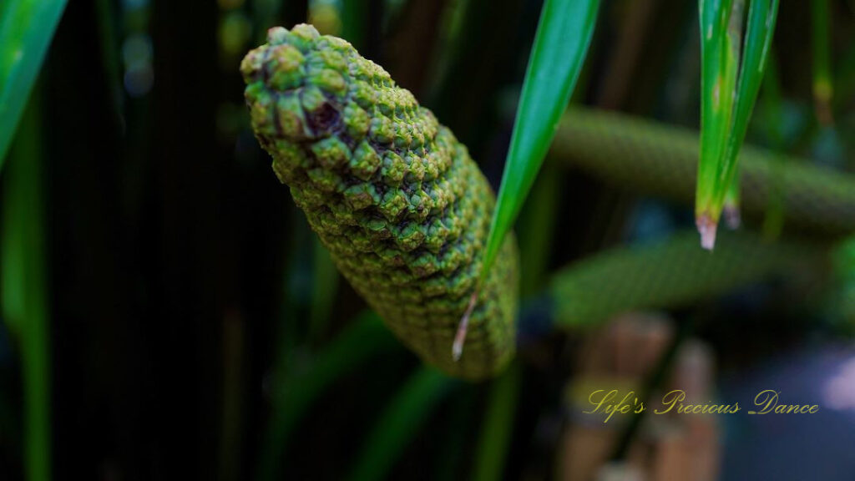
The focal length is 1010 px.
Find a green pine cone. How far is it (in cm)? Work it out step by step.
Pixel: (384, 194)
Edge pixels: (271, 30), (502, 367)
Apparent size = √((502 − 271)² + (367 − 30)²) = 409 px
Actual size ≈ 14.0 cm
Depth = focal length × actual size / apparent size = 1010 × 14.0 / 409 = 34.6 cm
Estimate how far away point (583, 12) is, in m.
0.374
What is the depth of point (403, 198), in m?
0.343
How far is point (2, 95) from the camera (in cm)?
38.5
